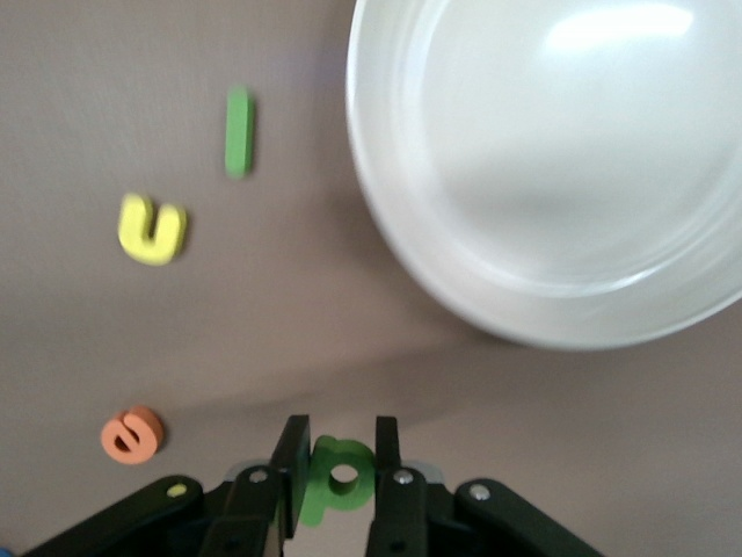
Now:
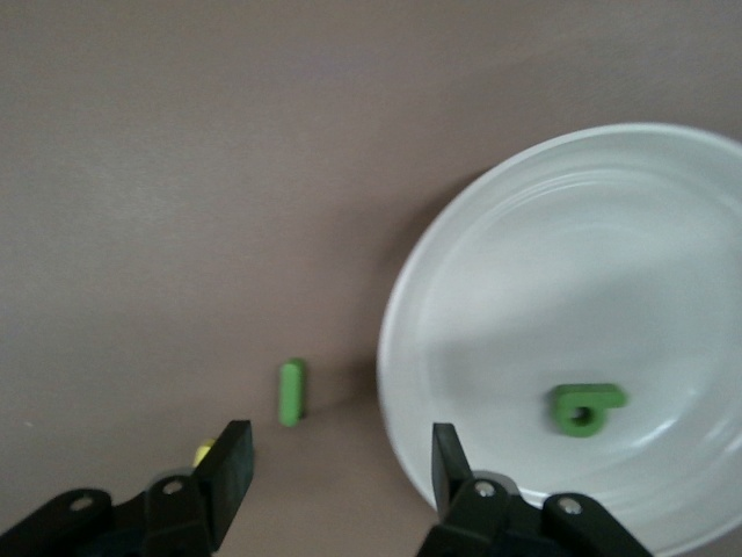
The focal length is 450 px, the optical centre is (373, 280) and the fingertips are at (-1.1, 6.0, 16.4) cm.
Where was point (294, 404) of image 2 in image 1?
[241, 150]
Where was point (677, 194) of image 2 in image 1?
out of view
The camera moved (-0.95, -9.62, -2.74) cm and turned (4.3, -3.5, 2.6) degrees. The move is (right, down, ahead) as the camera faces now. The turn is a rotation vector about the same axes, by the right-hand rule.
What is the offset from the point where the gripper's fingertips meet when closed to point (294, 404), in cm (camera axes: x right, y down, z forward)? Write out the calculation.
Match in image 1: (241, 150)
Lens distortion: small
Without the rotation = (241, 150) rotated by (-4.3, 3.5, -2.6) degrees = (268, 193)
Shift in y = 193 − 404 = -211 px
Pixels from centre = 193 − 280 = -87 px
Depth = (focal length × move down − pixels from centre × move ahead) ÷ shift = (450 × (-9.62) − (-87) × (-2.74)) ÷ (-211) = (-4329 − 238.38) ÷ (-211) = -4567.38 ÷ (-211) = 21.6 cm
Right of the camera = (x − centre x) × depth ÷ focal length = (294 − 373) × 21.6 ÷ 450 = -3.8 cm
Down from the camera = (y − centre y) × depth ÷ focal length = (404 − 280) × 21.6 ÷ 450 = 6.0 cm
Offset = (right, down, depth) − fingertips = (-3.8, 6.0, 21.6) − (-1.1, 6.0, 16.4) = (-2.7, 0.0, 5.2) cm
Between the fingers? no
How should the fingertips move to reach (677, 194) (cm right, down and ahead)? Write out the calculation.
Match in image 1: out of view, so can't triangulate
Estimated depth ≈ 19.2 cm
Right of the camera = (x − centre x) × depth ÷ focal length = (677 − 373) × 19.2 ÷ 450 = 13.0 cm
Down from the camera = (y − centre y) × depth ÷ focal length = (194 − 280) × 19.2 ÷ 450 = -3.7 cm
Offset = (right, down, depth) − fingertips = (13.0, -3.7, 19.2) − (-1.1, 6.0, 16.4) = (14.1, -9.7, 2.8) cm
Between the fingers? no
